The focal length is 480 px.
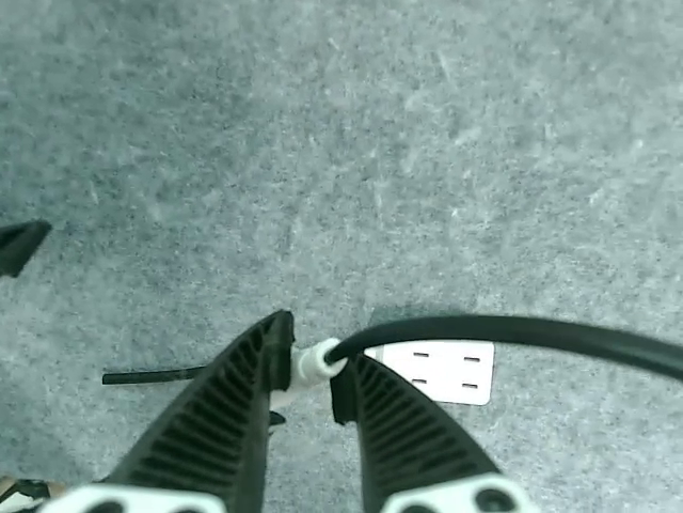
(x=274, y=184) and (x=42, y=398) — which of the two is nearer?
(x=274, y=184)

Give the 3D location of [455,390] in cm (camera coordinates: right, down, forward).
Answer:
(4.7, 6.1, 22.1)

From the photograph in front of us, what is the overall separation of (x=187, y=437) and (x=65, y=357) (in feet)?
0.625

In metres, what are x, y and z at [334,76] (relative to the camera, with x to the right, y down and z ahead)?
(-0.009, -0.080, 0.215)

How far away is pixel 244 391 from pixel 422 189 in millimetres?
140

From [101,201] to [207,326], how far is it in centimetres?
7.7

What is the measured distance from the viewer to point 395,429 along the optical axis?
0.310 feet

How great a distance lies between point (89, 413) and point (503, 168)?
23.3 cm

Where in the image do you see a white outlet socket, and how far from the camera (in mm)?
(432, 370), 218 mm

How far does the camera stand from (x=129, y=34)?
0.219m

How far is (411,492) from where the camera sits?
0.256 feet

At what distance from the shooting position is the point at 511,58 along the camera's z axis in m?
0.209

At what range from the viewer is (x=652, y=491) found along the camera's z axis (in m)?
0.226

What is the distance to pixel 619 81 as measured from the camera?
0.680ft

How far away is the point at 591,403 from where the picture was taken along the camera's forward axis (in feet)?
0.733

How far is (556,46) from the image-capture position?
0.208 m

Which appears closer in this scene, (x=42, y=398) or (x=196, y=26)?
(x=196, y=26)
